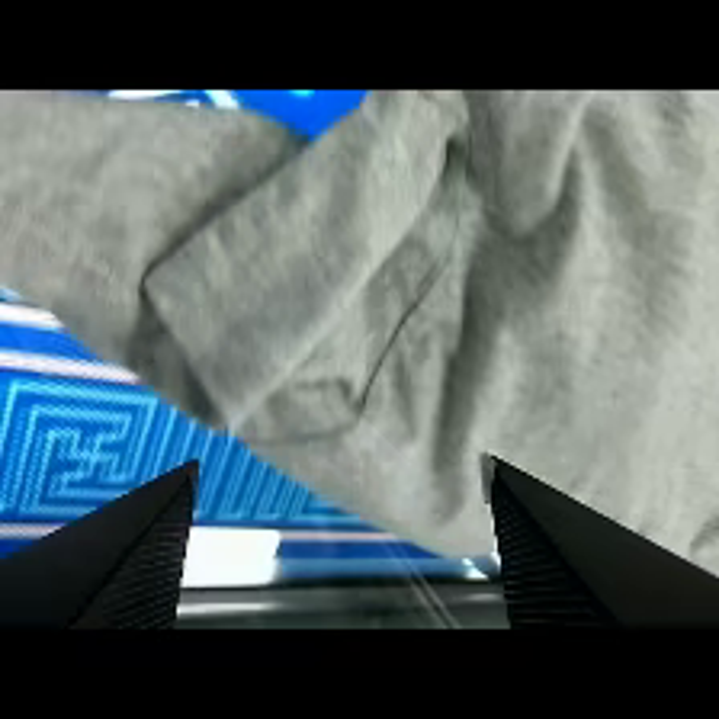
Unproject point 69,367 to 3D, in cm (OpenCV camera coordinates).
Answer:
(-8.6, -0.1, 24.9)

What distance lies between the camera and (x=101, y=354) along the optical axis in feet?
0.827

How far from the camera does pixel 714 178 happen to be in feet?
1.008

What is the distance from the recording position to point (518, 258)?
295 mm

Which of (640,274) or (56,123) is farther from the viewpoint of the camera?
(640,274)

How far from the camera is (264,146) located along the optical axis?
9.63 inches

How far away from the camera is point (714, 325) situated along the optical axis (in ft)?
1.128

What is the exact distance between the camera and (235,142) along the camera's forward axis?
0.787 ft

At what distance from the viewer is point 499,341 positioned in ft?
0.996

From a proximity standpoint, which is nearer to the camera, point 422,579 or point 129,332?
point 129,332

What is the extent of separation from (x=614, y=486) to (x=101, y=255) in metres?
0.260

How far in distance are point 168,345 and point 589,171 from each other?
0.167 meters

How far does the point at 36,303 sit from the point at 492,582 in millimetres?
269

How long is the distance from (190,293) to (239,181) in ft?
0.130

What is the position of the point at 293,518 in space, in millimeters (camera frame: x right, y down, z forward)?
(-17, 61, 323)

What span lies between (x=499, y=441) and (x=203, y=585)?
13.7 cm

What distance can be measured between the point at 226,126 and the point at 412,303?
9.6 cm

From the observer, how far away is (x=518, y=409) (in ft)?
1.058

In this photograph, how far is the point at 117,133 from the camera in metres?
0.224

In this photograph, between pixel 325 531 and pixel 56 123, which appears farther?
pixel 325 531

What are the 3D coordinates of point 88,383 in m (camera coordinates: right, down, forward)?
(-0.082, 0.004, 0.255)
